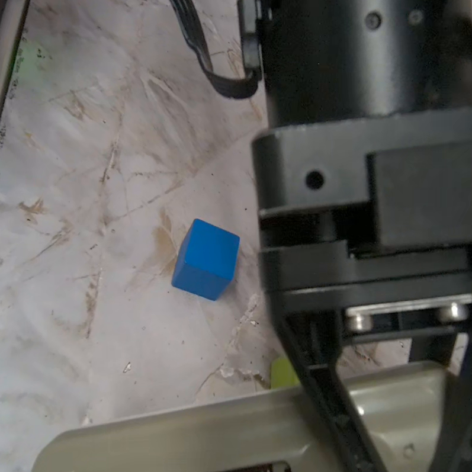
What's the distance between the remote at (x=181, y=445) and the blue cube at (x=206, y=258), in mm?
Roughly 126 millimetres in a straight line.
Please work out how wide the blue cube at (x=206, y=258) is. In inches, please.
About 1.3 inches.
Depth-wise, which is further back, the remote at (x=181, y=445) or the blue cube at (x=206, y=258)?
The blue cube lies farther out.
